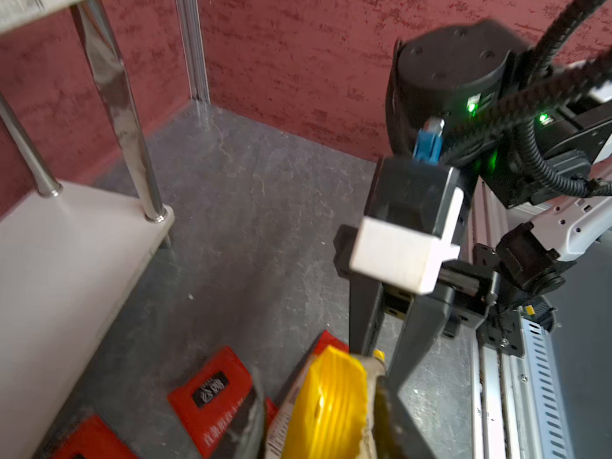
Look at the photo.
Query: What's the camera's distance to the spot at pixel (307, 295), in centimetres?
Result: 47.8 cm
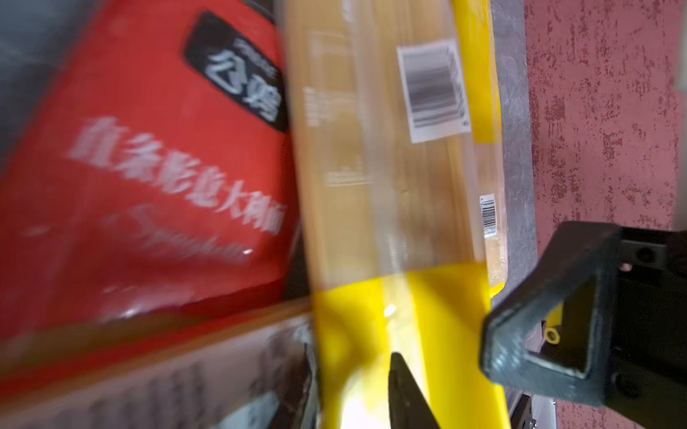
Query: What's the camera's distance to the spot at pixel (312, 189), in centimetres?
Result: 10.0 cm
